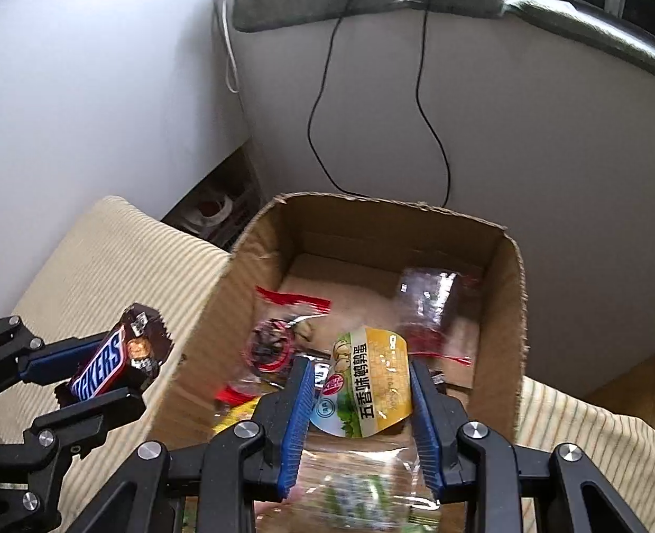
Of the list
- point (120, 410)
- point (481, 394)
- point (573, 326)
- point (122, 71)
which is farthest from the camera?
point (573, 326)

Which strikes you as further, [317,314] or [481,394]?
[317,314]

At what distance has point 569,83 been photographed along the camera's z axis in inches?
9.71

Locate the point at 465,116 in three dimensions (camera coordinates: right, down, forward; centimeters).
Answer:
(17.3, -19.7, 36.4)

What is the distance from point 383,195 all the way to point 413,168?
0.291 ft

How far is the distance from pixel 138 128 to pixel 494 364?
0.564 meters

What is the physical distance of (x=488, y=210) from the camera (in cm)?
45.7

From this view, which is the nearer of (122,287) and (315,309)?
(315,309)

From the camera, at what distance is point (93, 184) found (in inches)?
15.92

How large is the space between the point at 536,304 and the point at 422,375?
1.852ft

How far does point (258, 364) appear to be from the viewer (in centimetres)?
18.8

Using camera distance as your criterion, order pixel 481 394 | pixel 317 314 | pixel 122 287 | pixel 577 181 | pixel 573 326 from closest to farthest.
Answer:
pixel 481 394, pixel 317 314, pixel 122 287, pixel 577 181, pixel 573 326

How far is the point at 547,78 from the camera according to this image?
26.0cm

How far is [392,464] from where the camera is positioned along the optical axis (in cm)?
14.2

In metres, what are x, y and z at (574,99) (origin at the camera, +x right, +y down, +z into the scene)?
(0.273, -0.198, 0.255)

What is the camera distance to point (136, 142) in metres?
0.444

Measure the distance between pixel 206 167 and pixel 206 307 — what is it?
49.9 centimetres

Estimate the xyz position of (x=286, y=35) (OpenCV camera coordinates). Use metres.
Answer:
(-0.070, -0.353, 0.406)

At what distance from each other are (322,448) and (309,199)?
16.1 cm

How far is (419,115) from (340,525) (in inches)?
17.76

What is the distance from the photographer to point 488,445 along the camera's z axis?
0.065 metres

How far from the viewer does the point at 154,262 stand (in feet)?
0.989
